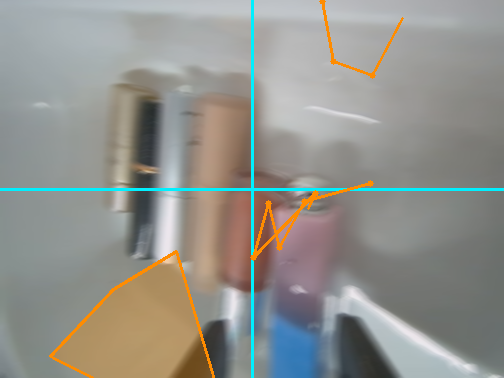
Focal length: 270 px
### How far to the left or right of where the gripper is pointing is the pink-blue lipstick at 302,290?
0.008m right

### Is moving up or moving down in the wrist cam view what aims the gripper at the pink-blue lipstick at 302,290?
Up

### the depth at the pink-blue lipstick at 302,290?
About 0.092m

